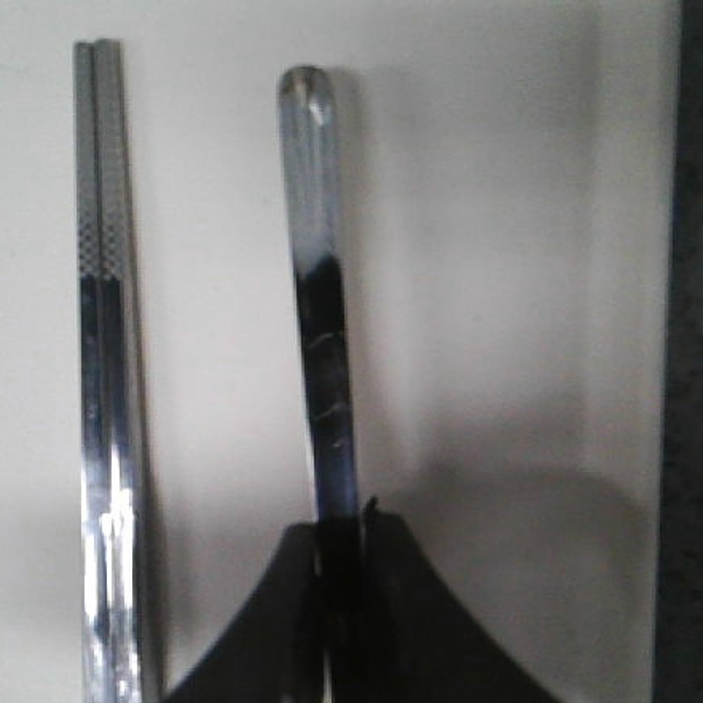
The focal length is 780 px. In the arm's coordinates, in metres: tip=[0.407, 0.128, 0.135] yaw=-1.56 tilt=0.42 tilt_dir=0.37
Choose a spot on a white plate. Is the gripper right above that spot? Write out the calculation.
White plate: pixel (507, 126)
Where the gripper would land: (353, 577)
Error right in the picture ≈ 0.025 m
Error up in the picture ≈ 0.070 m
Picture right, in the arm's axes = (cos(yaw), sin(yaw)) = (cos(-1.56), sin(-1.56)) = (0.011, -1.000)
Picture up, in the arm's axes = (-sin(yaw), cos(yaw)) = (1.000, 0.011)
Move = error right × picture right + error up × picture up = 0.025 × (0.011, -1.000) + 0.070 × (1.000, 0.011) = (0.070, -0.024) m
New position = tip + move = (0.407, 0.128) + (0.070, -0.024) = (0.477, 0.104) m
Length of the move = √(0.070² + (-0.024)²) = 0.074 m
Lined up (within 0.02 m)? 0.074 ≥ 0.02, so no
